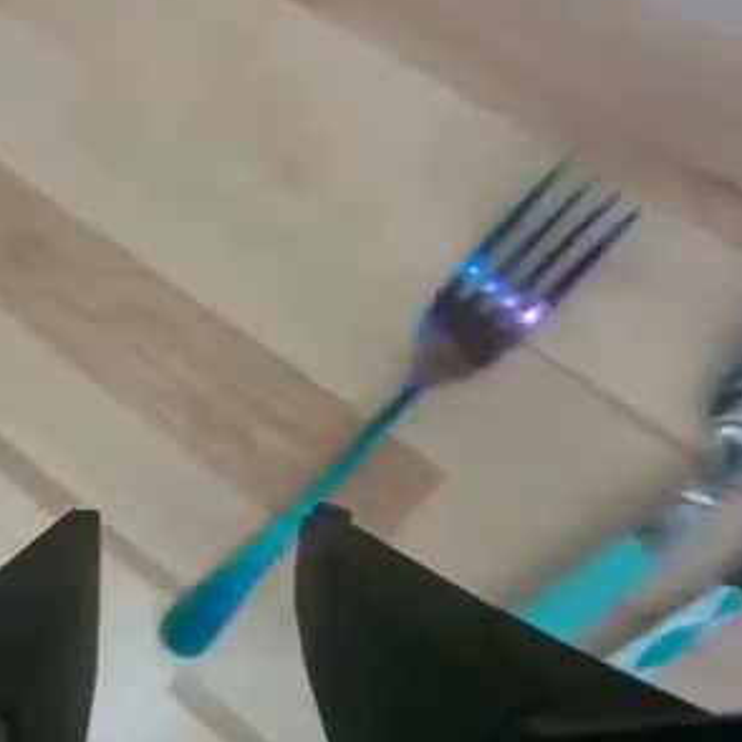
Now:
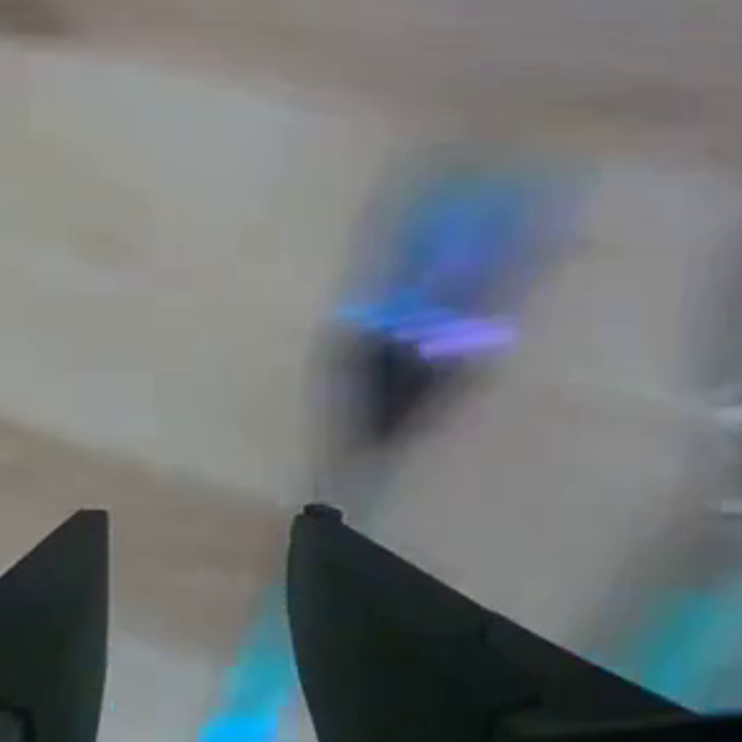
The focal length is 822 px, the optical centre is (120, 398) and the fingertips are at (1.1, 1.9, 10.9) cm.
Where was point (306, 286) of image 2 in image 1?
[425, 249]
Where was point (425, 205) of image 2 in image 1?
[535, 210]
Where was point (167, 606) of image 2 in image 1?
[240, 452]
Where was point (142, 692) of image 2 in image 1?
[196, 503]
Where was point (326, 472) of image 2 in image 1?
[395, 384]
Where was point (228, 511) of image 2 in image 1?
[310, 394]
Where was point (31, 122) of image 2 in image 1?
[259, 54]
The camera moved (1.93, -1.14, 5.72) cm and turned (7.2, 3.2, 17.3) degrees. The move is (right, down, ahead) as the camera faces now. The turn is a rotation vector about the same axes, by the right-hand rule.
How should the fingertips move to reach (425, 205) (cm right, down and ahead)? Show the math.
In image 1: (535, 210)
Lens distortion: small, but the point shifts too little to triangulate reliably
Depth ≈ 15.6 cm
Right of the camera = (x - centre x) × depth / focal length = (425 - 120) × 15.6 / 822 = 5.8 cm
Down from the camera = (y - centre y) × depth / focal length = (205 - 398) × 15.6 / 822 = -3.7 cm
Offset = (right, down, depth) - fingertips = (5.8, -3.7, 15.6) - (1.1, 1.9, 10.9) = (4.7, -5.6, 4.7) cm
If I closed now, would that point be between the fingertips? no
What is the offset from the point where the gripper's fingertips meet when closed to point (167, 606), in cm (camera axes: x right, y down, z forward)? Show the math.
In image 1: (240, 452)
Lens distortion: small
With the camera's turn undone = (240, 452) rotated by (-7.2, -3.2, -17.3) degrees = (222, 523)
Shift in y = 523 - 606 = -83 px
Pixels from centre = 523 - 398 = 125 px
Depth = (focal length × move down - pixels from centre × move ahead) / shift = (822 × (-1.14) - 125 × 5.72) / (-83) = (-937.08 - 715) / (-83) = -1652.08 / (-83) = 19.9 cm
Right of the camera = (x - centre x) × depth / focal length = (167 - 120) × 19.9 / 822 = 1.1 cm
Down from the camera = (y - centre y) × depth / focal length = (606 - 398) × 19.9 / 822 = 5.0 cm
Offset = (right, down, depth) - fingertips = (1.1, 5.0, 19.9) - (1.1, 1.9, 10.9) = (0.0, 3.1, 9.0) cm
If I closed now, would that point be between the fingertips? no
